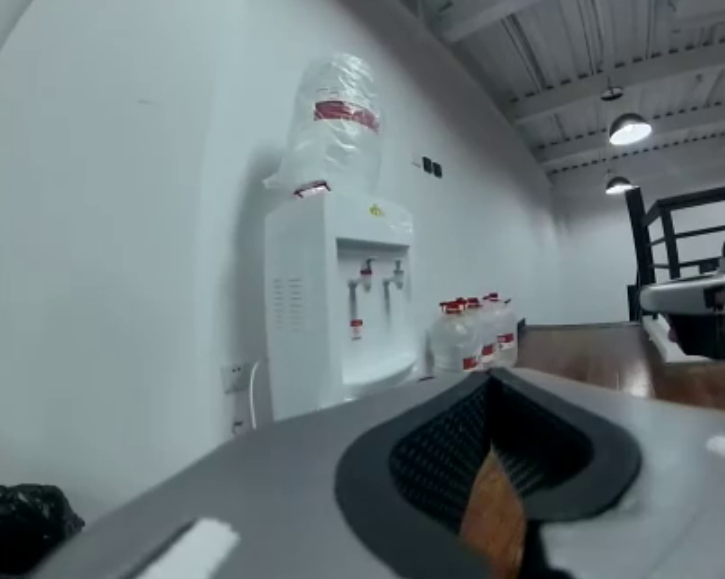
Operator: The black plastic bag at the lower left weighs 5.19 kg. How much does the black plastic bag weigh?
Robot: 5.19 kg
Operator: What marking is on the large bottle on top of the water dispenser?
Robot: It has a red band around it.
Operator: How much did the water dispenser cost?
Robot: Can't tell from the photo.
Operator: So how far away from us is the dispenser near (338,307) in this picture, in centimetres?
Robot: 59
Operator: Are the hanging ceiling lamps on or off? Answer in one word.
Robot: On
